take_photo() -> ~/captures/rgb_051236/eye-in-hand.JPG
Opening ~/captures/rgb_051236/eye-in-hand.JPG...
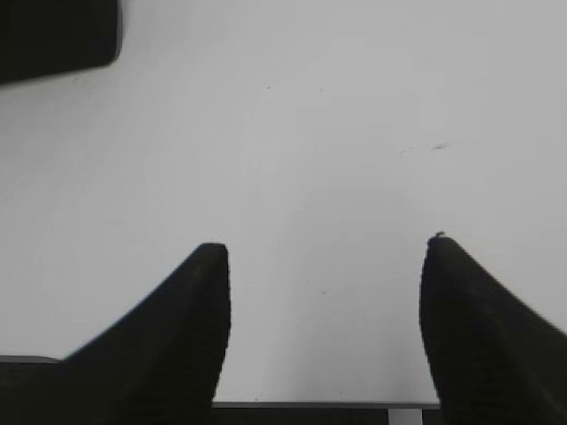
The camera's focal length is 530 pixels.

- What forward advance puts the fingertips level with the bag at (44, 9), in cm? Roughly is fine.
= 30
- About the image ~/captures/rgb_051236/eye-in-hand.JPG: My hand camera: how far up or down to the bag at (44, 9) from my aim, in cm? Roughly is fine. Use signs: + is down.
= -2
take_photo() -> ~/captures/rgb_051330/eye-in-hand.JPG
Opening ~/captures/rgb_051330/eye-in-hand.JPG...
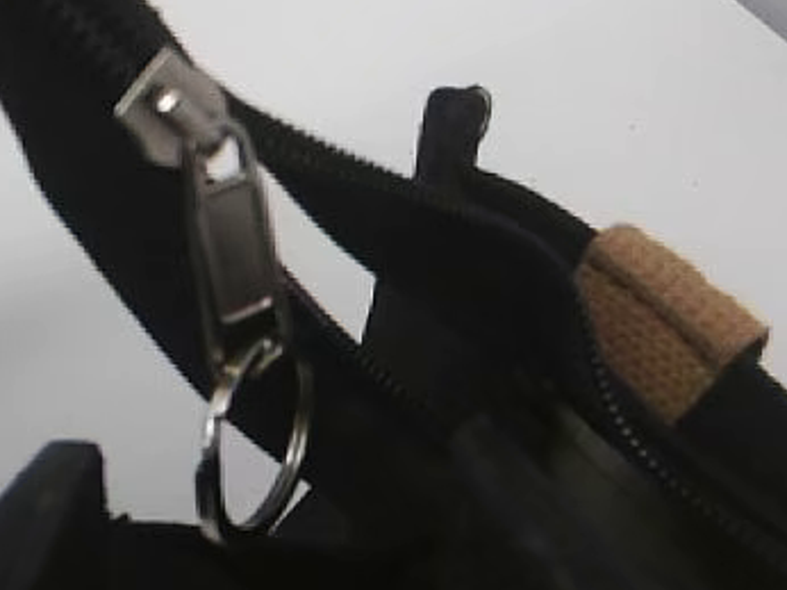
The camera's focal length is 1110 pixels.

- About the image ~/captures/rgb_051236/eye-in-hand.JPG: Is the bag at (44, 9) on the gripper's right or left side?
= left
